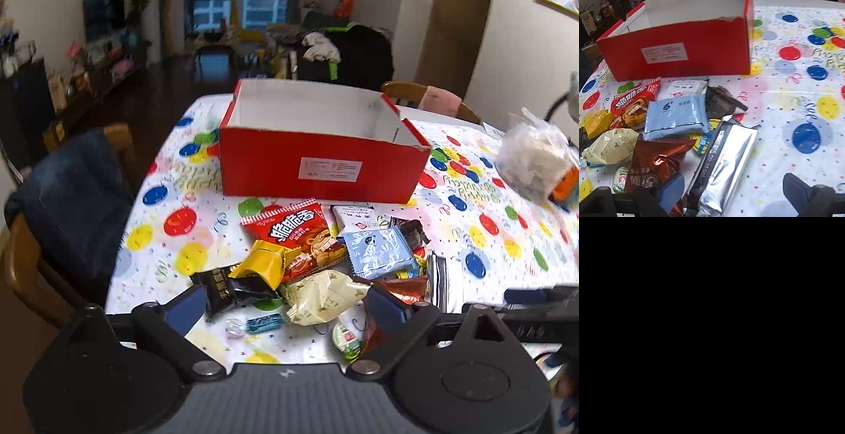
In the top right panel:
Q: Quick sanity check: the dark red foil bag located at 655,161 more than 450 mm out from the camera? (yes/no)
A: No.
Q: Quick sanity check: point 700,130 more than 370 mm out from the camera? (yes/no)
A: No.
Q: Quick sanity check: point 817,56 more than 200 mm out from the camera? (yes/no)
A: Yes.
